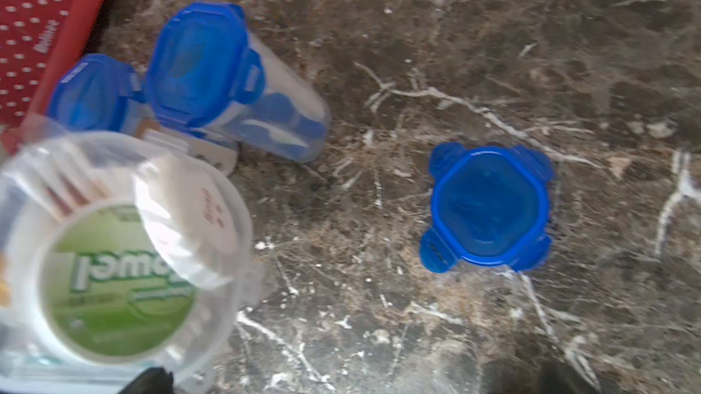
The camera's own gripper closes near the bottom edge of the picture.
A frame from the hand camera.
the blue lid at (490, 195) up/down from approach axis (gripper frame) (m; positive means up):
-0.059
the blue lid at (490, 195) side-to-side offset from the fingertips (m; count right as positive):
0.103
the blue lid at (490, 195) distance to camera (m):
0.294
